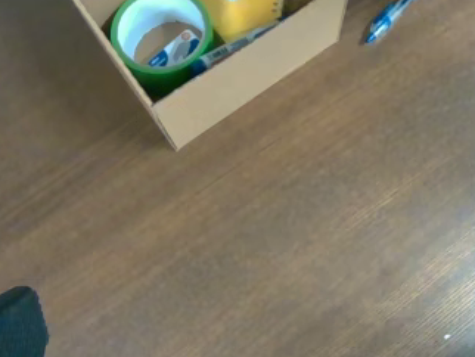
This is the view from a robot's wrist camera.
Query: Would a right-to-left scan of this photo reach the tape roll at (158,6) before the pen at (394,8)?
Options: yes | no
Result: no
Query: Camera's view: is rightward or leftward the way to push the tape roll at (158,6) so it ends up touching the pen at (394,8)?
Options: rightward | leftward
Result: rightward
